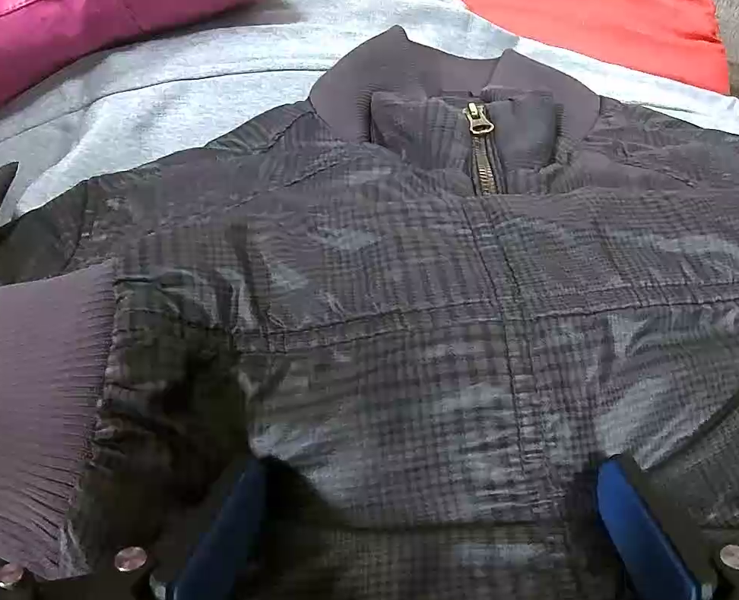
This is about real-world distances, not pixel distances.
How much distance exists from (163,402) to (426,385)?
0.210ft

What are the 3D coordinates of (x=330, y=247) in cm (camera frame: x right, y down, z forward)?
(-1.1, -1.5, 13.3)

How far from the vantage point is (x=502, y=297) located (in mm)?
117

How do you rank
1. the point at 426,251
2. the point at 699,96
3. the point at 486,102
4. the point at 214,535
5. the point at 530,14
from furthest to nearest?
the point at 530,14 > the point at 699,96 > the point at 486,102 > the point at 426,251 > the point at 214,535

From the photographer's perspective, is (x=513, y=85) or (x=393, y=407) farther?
(x=513, y=85)

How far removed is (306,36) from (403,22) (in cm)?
8.6

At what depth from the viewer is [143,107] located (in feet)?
0.841

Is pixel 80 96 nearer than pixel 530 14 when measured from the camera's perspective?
Yes

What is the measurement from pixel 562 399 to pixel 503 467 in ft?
0.075

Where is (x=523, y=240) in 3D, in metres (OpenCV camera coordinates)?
(0.044, -0.018, 0.129)

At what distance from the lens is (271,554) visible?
9.3cm

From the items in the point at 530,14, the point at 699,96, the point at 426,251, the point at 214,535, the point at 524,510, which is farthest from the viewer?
the point at 530,14

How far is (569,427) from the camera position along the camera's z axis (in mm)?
103

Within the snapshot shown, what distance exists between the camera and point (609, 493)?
0.289 ft

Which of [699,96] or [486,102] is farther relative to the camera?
[699,96]

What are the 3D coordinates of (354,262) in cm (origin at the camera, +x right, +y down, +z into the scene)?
(-0.4, -1.0, 12.8)

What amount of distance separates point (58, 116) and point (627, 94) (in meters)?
0.429

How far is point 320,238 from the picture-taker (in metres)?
0.136

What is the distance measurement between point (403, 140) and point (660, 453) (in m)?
0.171

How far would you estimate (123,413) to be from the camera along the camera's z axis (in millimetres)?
97

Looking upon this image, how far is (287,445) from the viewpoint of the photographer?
10.7 centimetres

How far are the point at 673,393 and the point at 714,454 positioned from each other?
0.021m

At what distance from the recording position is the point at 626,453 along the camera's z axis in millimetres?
100
